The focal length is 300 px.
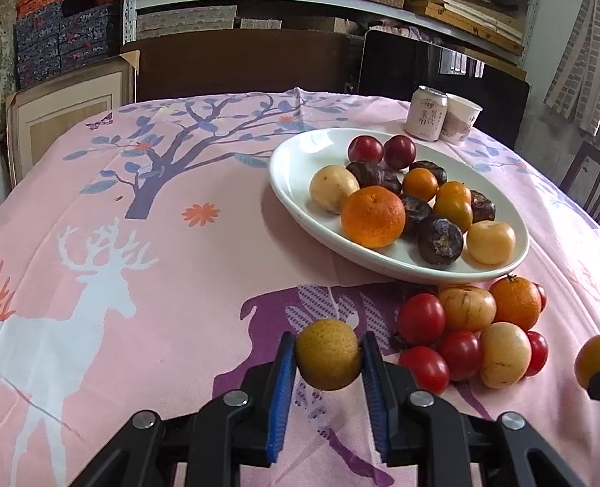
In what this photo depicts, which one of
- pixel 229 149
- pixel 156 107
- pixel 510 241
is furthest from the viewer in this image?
pixel 156 107

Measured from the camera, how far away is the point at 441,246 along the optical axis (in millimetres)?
207

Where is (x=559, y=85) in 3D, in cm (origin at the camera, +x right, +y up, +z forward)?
(126.7, 84.9, 95.3)

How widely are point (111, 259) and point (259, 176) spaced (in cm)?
16.8

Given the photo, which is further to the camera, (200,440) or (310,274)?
(310,274)

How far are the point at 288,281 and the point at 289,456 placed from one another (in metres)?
0.114

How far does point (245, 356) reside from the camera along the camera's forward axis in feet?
0.529

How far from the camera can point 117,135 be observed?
0.400m

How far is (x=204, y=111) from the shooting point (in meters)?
0.477

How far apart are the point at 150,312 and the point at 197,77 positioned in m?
1.103

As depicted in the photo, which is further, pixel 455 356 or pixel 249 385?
pixel 455 356

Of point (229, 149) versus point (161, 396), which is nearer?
point (161, 396)

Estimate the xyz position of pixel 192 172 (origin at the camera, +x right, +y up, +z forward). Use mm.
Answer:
(-117, 78, 310)

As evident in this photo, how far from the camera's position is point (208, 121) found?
0.443 meters

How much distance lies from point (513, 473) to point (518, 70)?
1842mm

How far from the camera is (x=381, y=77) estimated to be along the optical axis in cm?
105.7

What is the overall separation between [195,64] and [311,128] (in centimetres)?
83.5

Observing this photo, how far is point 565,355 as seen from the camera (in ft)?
0.521

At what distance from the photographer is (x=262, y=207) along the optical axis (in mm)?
267

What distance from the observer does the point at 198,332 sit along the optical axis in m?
0.169

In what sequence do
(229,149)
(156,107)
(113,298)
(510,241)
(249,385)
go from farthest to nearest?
(156,107) → (229,149) → (510,241) → (113,298) → (249,385)

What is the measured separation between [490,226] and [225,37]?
1139 millimetres

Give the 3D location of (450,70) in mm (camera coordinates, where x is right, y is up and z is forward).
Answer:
(631, 776, 1055)
